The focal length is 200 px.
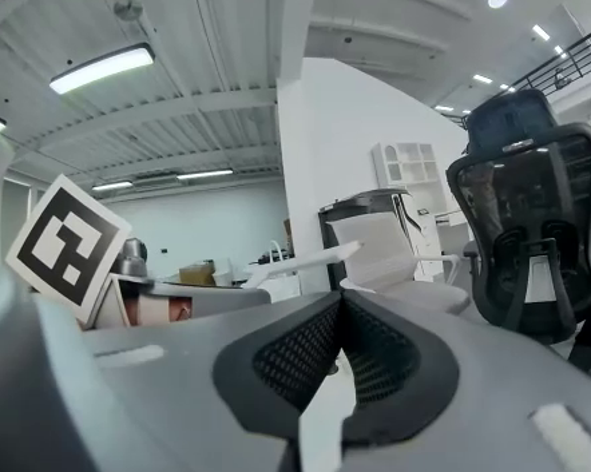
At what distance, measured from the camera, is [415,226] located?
52.10 inches

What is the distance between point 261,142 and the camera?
3.60 m

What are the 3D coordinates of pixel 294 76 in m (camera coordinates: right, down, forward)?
(-0.076, -1.523, 1.593)

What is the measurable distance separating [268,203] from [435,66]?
622.7 cm

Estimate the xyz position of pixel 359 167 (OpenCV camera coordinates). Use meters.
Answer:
(0.833, -0.900, 2.473)

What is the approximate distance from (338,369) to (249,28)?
2.25 meters

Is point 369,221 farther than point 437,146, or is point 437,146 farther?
point 437,146

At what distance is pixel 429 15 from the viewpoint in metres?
2.17

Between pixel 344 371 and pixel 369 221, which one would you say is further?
pixel 369 221

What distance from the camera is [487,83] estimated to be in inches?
127.55

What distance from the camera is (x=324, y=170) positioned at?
239.4 centimetres

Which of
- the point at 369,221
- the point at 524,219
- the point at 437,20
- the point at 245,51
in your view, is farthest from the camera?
the point at 437,20

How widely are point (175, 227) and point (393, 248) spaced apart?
5228mm

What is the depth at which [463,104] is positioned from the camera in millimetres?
4151

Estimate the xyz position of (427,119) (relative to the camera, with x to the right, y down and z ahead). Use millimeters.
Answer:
(2207, -1939, 2554)

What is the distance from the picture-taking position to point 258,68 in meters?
1.71

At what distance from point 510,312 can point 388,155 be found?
2.42 metres

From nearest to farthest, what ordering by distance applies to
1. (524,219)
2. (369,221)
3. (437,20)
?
(524,219)
(369,221)
(437,20)

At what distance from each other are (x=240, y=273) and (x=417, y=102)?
529.7 centimetres

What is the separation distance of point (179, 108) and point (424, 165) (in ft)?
11.04

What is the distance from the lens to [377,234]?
1.11 m

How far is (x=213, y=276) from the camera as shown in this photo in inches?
191.22

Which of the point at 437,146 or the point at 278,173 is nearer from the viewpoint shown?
the point at 437,146
